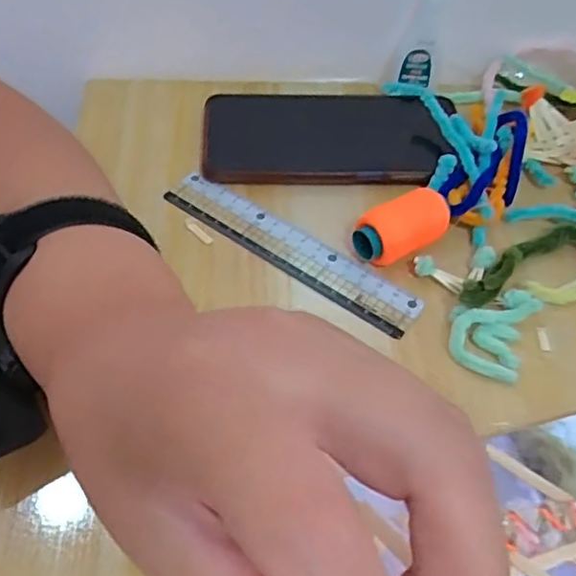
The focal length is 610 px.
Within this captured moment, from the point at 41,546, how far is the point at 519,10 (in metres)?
0.393

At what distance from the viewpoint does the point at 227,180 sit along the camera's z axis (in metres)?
0.366

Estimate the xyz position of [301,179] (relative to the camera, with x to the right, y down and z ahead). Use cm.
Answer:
(0.8, -6.5, 36.5)

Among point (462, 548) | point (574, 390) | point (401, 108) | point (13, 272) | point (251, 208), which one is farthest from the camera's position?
point (401, 108)

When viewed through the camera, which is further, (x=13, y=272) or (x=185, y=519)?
(x=13, y=272)

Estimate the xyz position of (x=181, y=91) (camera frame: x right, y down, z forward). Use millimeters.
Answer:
(-72, -132, 403)

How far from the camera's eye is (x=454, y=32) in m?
0.427

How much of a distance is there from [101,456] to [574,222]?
304 mm

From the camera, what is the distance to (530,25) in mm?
407

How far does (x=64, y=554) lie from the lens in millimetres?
231

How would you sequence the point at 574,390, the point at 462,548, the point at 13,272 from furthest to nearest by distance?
the point at 574,390, the point at 13,272, the point at 462,548

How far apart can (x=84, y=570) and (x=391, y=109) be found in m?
0.322

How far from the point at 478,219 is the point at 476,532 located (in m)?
0.260

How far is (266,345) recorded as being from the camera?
125mm

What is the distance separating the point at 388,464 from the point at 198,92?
0.342 meters

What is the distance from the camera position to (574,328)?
31.9 centimetres

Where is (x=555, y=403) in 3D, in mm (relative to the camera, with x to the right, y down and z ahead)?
(132, 57, 307)

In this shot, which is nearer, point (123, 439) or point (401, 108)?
point (123, 439)

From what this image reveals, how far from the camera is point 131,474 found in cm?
13.3

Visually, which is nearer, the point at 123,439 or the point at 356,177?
the point at 123,439

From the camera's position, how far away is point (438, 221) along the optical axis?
0.331 meters

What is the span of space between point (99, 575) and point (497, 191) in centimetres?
27.8

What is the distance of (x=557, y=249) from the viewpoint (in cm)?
34.3
